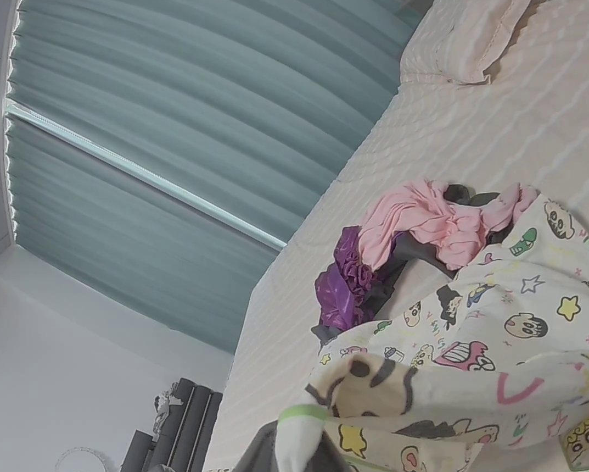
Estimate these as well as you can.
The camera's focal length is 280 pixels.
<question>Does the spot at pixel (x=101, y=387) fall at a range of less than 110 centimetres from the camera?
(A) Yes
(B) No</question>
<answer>(B) No</answer>
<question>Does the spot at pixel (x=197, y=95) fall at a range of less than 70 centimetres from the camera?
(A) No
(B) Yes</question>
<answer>(A) No</answer>
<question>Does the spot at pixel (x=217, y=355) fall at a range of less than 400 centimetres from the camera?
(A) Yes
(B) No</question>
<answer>(A) Yes</answer>
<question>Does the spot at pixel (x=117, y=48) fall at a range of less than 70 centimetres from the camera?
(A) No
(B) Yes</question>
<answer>(A) No</answer>
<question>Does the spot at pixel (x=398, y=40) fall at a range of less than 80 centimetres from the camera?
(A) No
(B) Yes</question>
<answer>(A) No</answer>
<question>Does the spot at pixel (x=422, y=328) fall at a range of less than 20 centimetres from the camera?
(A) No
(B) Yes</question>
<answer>(A) No</answer>
